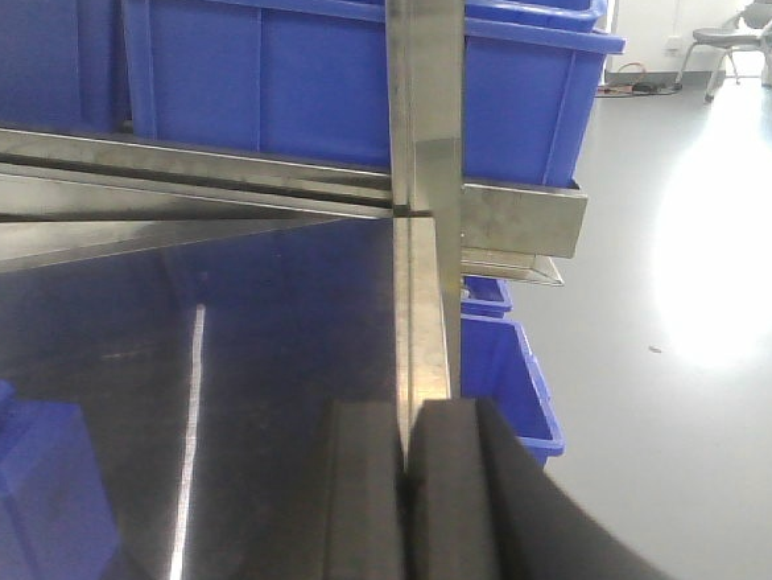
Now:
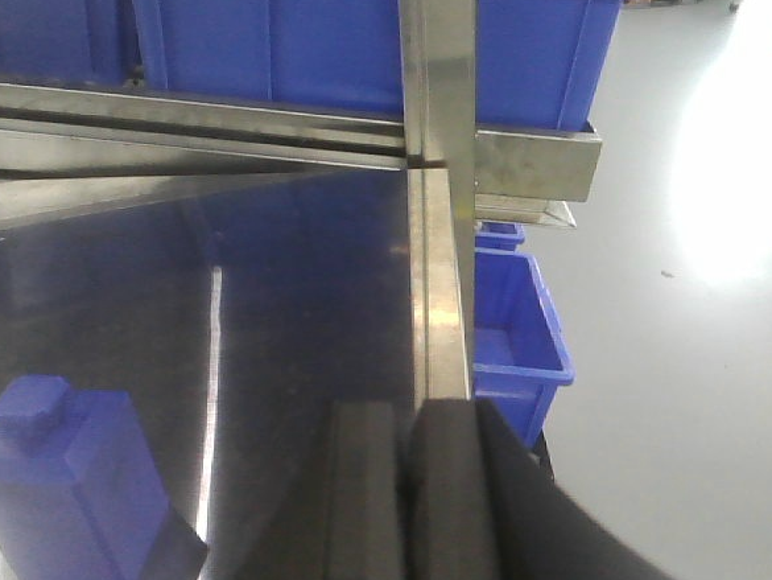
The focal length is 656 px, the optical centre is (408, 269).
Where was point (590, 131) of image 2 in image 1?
[576, 188]
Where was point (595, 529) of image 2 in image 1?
on the gripper
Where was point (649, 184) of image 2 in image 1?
[634, 260]
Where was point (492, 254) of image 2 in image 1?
[479, 320]
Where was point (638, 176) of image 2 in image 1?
[622, 252]
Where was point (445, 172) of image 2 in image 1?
[431, 221]
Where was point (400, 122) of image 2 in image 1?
[387, 173]
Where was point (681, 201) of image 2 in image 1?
[666, 277]
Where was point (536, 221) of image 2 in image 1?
[523, 277]
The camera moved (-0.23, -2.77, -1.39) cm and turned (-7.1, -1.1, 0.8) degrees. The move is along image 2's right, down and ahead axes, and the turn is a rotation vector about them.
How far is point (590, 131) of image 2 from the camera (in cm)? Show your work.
Match in image 1: (576, 188)
Lens distortion: small
With the camera's turn undone = (576, 188) rotated by (7.1, 1.1, -0.8) degrees = (592, 101)
Parallax in y = 101 - 131 = -30 px
Pixels from centre = 101 - 269 = -168 px
Depth = (focal length * move down - pixels from centre * move ahead) / parallax = (656 * (-2.77) - (-168) * (-1.39)) / (-30) = (-1817.12 - 233.52) / (-30) = -2050.64 / (-30) = 68.4 cm
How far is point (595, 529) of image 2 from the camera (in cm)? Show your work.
Match in image 1: it moves with the camera, so can't triangulate
Estimated depth ~ 8.6 cm
